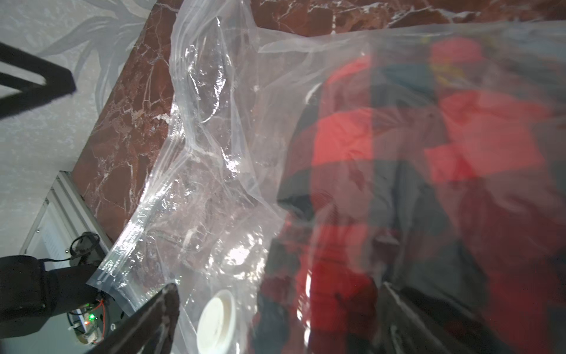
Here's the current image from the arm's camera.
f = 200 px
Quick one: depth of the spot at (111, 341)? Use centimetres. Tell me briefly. About 6.2 centimeters from the camera.
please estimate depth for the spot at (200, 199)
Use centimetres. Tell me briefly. About 29.8 centimeters from the camera.
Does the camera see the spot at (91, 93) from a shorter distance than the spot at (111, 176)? no
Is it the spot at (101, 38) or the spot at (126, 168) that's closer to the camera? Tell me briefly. The spot at (126, 168) is nearer the lens.
